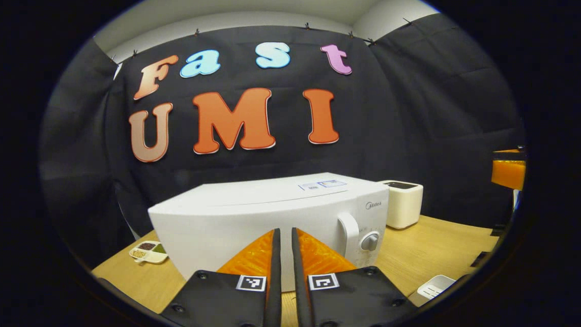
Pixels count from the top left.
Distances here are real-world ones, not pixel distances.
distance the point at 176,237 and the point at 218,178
Approximately 51 cm

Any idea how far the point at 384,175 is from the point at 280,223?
Approximately 80 cm

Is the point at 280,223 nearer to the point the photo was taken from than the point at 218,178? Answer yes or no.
Yes

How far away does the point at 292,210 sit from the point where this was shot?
Approximately 20 cm

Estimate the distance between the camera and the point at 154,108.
Approximately 55 cm

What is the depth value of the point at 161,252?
Approximately 34 cm

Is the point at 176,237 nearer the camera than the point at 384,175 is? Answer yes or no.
Yes

